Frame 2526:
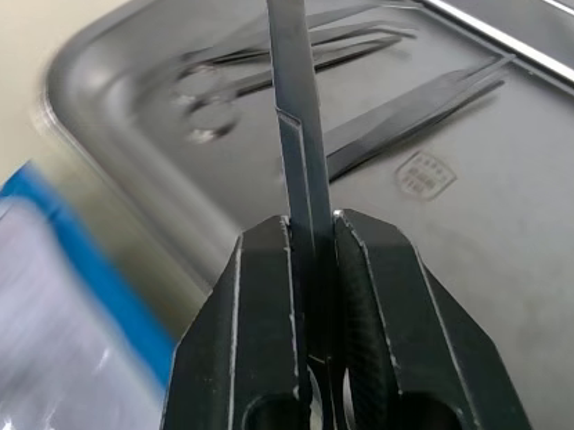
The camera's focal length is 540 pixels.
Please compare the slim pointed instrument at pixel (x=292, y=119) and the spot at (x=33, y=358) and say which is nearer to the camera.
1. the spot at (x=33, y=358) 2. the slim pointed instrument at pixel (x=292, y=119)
2
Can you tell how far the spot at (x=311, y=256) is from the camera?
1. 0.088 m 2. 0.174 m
1
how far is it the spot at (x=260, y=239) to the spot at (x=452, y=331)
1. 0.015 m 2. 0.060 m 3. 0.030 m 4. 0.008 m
3
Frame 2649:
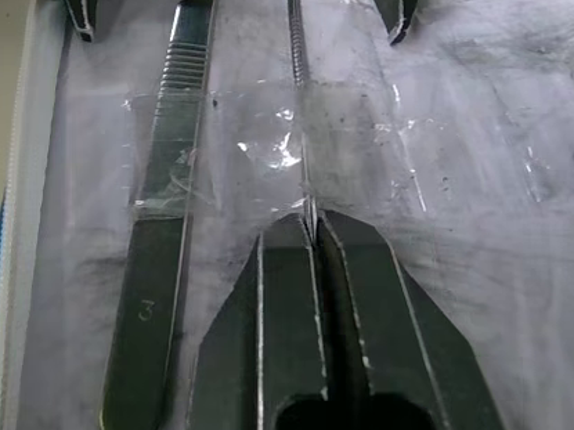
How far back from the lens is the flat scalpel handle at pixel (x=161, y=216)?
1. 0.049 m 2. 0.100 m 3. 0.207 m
2
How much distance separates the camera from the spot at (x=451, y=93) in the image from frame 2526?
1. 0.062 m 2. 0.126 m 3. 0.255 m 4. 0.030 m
3
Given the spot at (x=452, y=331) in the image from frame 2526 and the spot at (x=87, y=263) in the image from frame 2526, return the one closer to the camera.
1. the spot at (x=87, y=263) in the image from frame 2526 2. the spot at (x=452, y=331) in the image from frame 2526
2
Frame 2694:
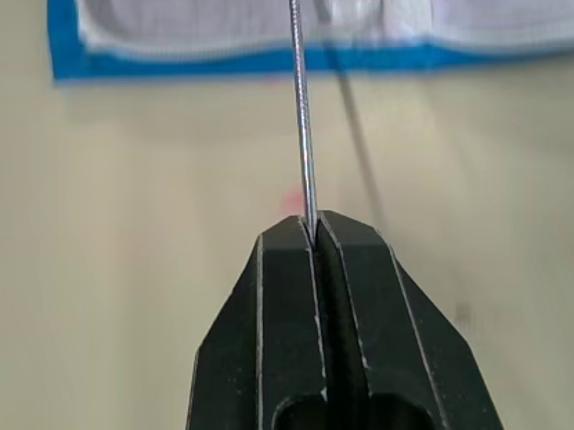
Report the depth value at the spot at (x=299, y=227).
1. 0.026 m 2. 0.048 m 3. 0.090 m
3
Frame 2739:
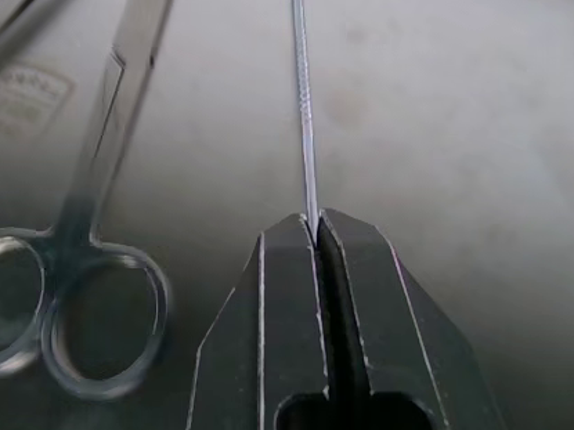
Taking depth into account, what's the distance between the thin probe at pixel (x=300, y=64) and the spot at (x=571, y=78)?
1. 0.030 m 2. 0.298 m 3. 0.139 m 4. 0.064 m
4
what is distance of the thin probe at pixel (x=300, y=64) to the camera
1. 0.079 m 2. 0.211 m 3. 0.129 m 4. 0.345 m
3
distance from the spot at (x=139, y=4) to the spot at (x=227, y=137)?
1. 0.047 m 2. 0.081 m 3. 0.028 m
1
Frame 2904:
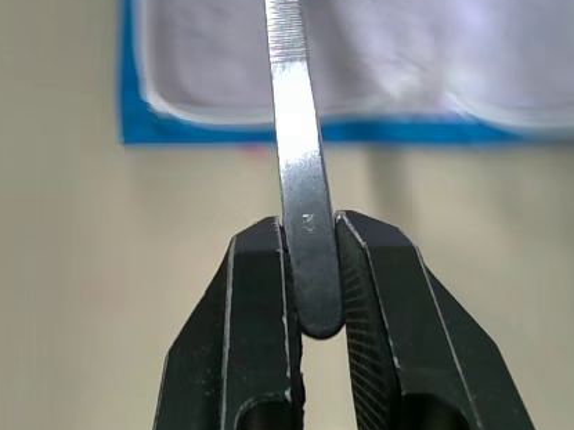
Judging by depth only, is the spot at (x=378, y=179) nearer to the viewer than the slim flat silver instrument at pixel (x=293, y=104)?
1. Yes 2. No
2
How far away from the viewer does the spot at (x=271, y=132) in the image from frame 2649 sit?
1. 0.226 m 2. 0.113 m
2
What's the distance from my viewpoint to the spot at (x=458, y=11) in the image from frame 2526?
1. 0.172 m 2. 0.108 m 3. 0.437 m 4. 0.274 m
4
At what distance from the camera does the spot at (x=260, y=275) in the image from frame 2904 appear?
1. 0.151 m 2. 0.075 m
2
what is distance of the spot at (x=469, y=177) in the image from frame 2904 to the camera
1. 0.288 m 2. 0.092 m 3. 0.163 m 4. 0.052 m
3
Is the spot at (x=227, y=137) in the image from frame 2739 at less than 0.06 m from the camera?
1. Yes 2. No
2
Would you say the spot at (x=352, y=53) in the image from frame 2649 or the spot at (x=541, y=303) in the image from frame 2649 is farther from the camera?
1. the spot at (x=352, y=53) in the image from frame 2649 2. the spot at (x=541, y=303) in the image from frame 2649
1
